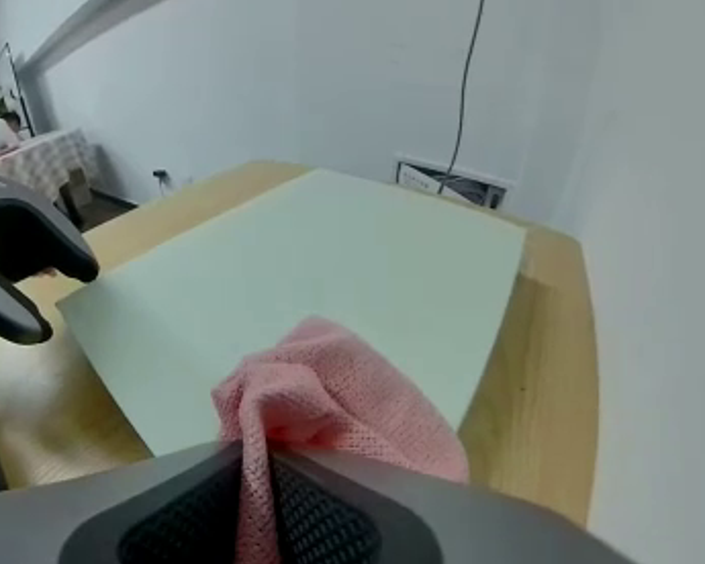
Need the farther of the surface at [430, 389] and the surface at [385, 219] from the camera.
The surface at [385, 219]
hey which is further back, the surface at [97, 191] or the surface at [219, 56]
The surface at [97, 191]
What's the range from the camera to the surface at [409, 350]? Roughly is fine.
17 centimetres
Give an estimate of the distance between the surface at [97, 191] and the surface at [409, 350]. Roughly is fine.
322 centimetres
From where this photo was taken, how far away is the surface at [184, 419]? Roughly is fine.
11 centimetres
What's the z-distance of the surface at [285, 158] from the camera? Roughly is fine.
113 centimetres
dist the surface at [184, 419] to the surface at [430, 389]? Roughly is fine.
12 centimetres
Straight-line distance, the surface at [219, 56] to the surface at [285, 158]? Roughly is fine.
51 centimetres
